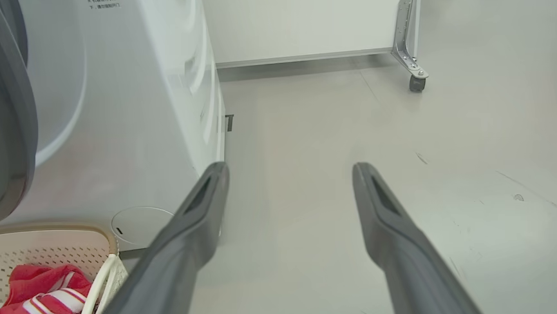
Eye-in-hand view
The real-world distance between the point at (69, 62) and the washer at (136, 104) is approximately 83 mm.
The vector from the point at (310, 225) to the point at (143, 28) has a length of 437 mm.
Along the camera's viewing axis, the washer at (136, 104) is 375 mm out.
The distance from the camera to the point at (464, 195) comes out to 630 mm.
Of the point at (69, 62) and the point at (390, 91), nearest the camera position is the point at (69, 62).
